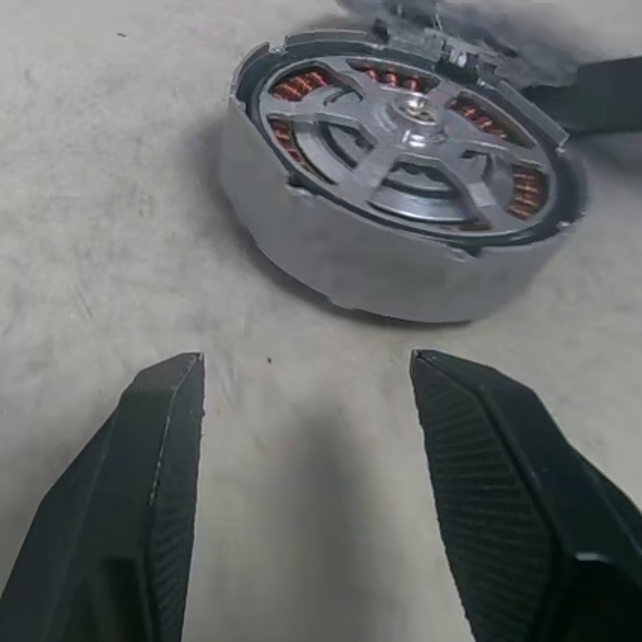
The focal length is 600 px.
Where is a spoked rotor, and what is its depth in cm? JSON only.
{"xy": [409, 122], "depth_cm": 14.6}
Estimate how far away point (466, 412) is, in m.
0.084
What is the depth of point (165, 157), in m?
0.163
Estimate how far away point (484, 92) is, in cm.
16.4
